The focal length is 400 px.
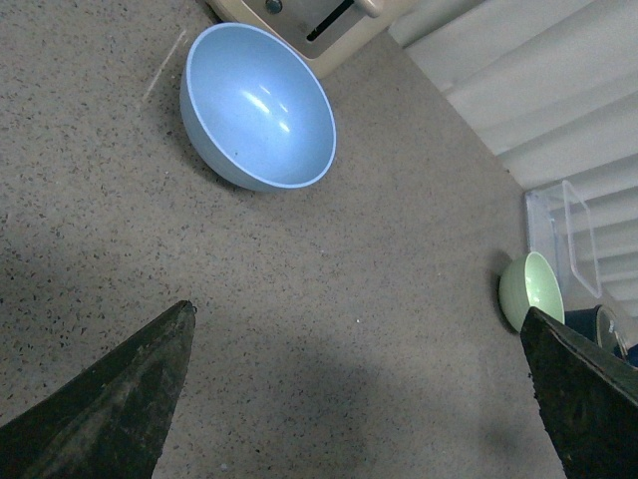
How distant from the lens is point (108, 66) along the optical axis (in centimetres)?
27.7

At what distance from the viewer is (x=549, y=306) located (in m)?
0.63

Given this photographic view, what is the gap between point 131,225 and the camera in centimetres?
26.0

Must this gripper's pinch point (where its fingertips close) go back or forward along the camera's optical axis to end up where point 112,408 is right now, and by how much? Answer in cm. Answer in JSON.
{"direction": "back", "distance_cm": 3.5}

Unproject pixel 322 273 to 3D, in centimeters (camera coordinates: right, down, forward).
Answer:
(0.4, 2.6, 36.5)

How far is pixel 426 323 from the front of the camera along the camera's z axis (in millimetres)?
453

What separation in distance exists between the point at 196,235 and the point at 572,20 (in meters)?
0.56

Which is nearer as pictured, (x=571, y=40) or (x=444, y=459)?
(x=444, y=459)

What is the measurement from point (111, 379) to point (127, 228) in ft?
0.69

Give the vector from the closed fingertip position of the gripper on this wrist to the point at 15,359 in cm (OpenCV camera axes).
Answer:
(-16.7, 4.1, 10.2)

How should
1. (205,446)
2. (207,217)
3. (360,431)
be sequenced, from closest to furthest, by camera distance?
(205,446)
(207,217)
(360,431)

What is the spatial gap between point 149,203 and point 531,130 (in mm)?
646

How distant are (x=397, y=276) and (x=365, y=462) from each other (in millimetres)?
187

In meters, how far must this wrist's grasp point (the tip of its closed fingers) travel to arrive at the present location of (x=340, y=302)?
0.27

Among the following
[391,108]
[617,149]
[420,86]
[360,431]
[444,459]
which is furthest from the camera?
[617,149]

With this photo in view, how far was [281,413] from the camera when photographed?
29.9 cm

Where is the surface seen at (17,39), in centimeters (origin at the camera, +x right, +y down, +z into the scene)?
(-18.5, -12.6, 24.3)

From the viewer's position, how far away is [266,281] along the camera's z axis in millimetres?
321

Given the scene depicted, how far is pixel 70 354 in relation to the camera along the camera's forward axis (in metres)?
0.22

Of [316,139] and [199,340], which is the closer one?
[199,340]

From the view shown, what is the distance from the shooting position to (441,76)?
2.022ft

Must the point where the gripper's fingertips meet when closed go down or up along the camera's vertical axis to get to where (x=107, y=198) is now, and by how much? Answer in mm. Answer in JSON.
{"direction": "up", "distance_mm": 49}

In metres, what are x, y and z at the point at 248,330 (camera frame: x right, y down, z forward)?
(-0.052, 0.064, 0.299)

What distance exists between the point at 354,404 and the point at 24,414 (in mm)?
319

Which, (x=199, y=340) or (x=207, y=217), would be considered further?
(x=207, y=217)

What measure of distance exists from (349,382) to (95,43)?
0.33m

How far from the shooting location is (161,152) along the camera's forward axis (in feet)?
0.95
